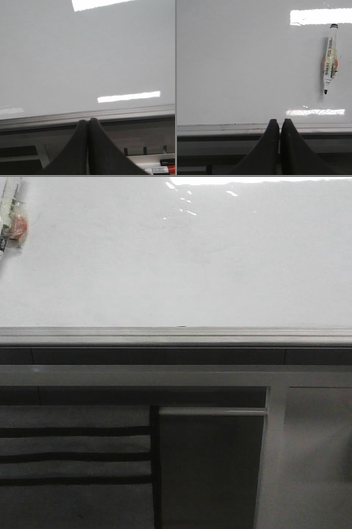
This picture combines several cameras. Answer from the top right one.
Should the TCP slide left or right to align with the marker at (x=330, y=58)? right
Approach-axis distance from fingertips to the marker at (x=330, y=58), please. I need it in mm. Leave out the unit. 231
